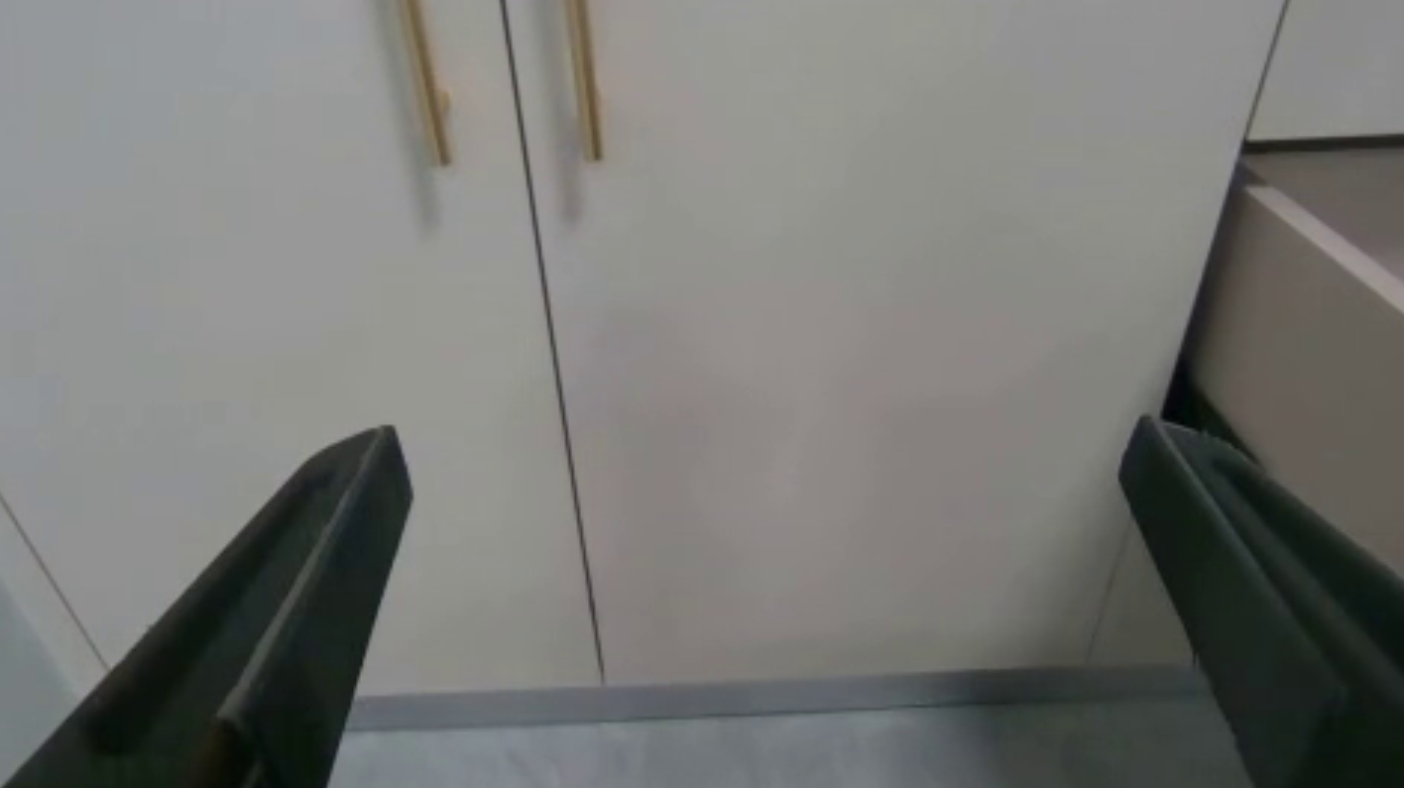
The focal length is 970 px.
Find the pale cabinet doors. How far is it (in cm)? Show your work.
Position in the image: (878, 307)
Edge pixels: (554, 316), (1185, 316)
Span in the image = 1185 - 554 = 631 px
Actual span ≈ 41.1 cm
Depth = focal length * actual span / span in the image = 970 * 41.1 / 631 = 63.2 cm
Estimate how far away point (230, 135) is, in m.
0.53
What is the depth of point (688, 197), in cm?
56.5
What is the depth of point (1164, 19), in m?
0.51
